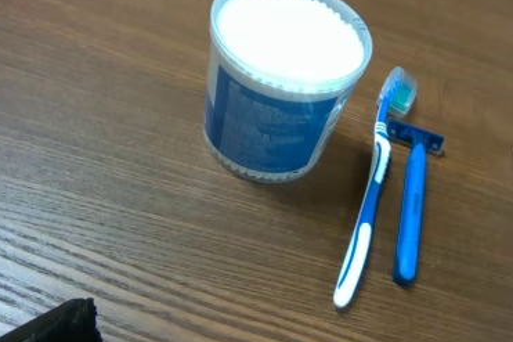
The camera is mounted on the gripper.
* **the blue razor at pixel (427, 141) horizontal side vs hand:** right
* **the blue-and-white toothbrush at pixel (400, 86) distance from viewpoint (meters):** 0.334
* **left or right from the gripper to the blue-and-white toothbrush:** right
